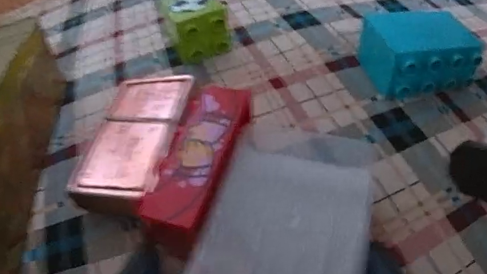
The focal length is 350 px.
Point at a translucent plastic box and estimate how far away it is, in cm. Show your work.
Pixel: (280, 253)
Opposite edges: (204, 226), (367, 258)
Size in pixels = sqrt((367 - 204)^2 + (258 - 226)^2) = 166 px
True size: about 5.2 cm
Depth = focal length * true size / size in pixels = 350 * 5.2 / 166 = 11.0 cm
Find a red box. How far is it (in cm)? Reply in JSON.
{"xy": [200, 167], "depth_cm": 11.5}
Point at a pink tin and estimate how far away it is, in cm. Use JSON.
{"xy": [132, 144], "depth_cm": 14.1}
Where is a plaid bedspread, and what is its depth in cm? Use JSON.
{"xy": [469, 7], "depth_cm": 24.9}
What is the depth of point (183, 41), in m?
0.189
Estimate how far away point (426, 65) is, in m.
0.159
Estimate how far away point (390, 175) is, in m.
0.145
